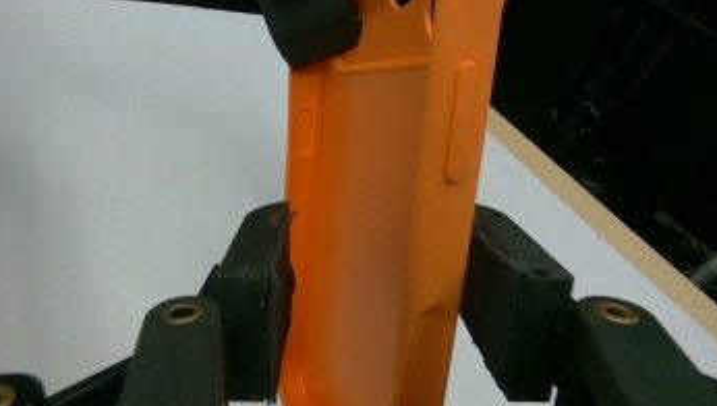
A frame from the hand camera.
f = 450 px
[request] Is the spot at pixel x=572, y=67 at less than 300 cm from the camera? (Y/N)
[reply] Y
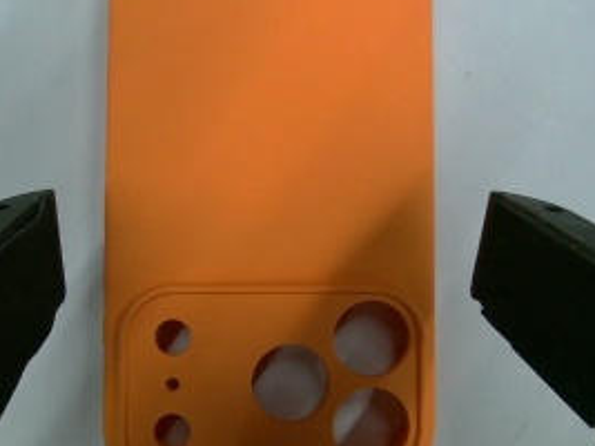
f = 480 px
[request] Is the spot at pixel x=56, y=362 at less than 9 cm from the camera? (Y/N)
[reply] N
